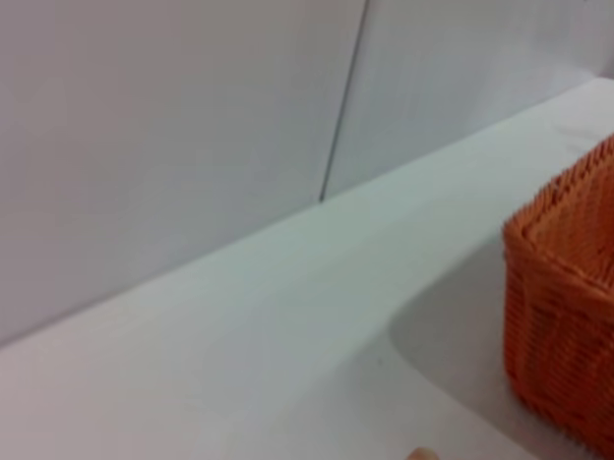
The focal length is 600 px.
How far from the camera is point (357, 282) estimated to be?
387 mm

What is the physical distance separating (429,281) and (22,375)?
0.248m

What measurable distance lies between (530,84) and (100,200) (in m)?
0.523

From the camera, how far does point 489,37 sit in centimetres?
53.2

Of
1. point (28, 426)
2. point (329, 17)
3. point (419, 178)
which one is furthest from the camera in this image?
point (419, 178)

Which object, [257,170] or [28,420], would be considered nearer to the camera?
[28,420]

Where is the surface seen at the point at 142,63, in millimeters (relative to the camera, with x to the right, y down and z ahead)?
(-77, -78, 280)

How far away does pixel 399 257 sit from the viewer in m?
0.419

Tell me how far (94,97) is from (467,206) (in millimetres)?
321

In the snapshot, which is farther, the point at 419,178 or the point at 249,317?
the point at 419,178

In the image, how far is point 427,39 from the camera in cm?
45.7

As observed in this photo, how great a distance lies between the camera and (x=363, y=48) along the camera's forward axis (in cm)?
40.2

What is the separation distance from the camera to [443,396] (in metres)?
0.323

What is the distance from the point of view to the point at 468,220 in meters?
0.476

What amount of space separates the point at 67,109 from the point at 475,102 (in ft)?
1.375

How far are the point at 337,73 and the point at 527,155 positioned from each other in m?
0.284

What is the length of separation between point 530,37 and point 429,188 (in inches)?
8.43

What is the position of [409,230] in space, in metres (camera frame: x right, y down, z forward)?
(0.077, 0.000, 0.449)

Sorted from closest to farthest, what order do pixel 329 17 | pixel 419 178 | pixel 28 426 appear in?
pixel 28 426 → pixel 329 17 → pixel 419 178

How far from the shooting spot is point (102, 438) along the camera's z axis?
0.266 meters

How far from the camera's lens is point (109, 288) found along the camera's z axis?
1.088ft

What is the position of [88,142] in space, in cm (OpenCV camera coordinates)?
(-10.1, -4.1, 27.9)
